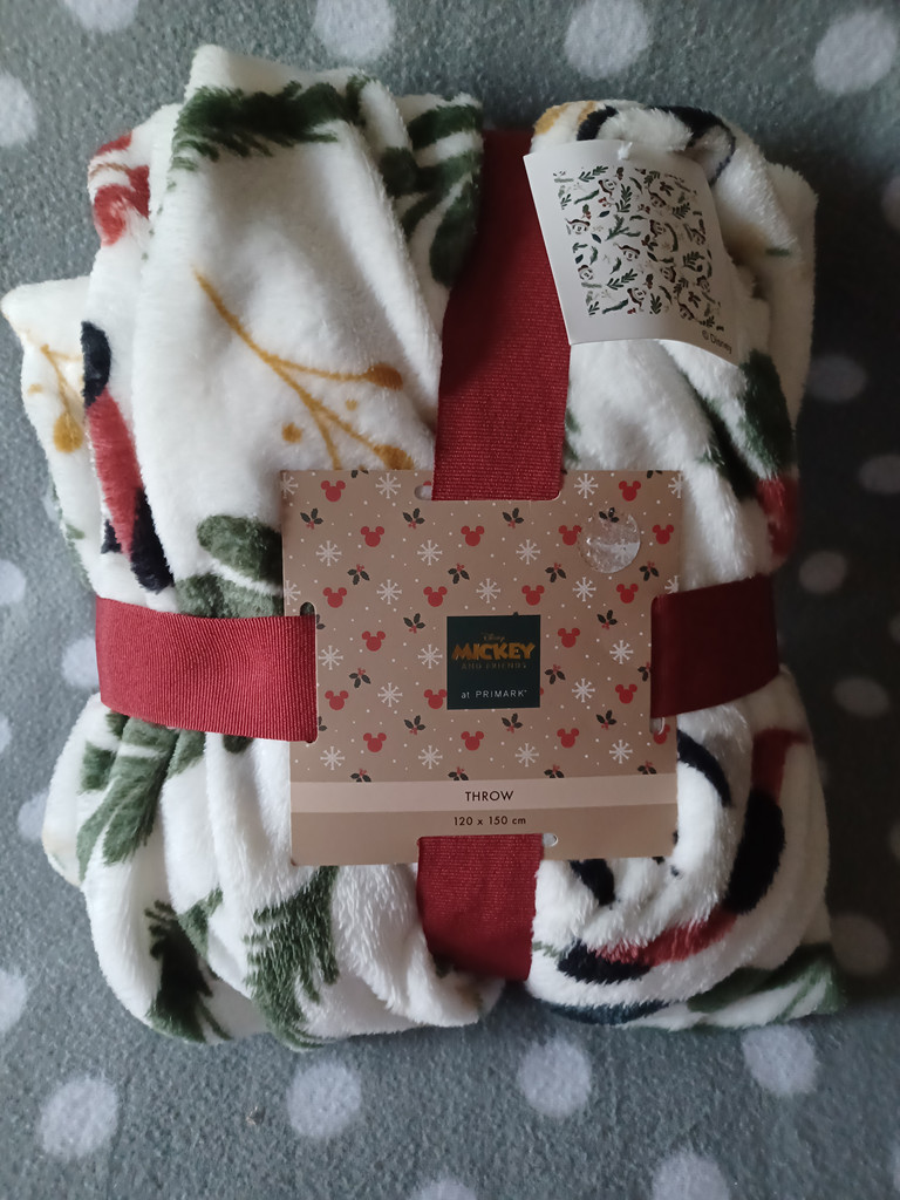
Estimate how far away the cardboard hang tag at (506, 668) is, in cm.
28.1
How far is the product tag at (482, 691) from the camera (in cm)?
28.1
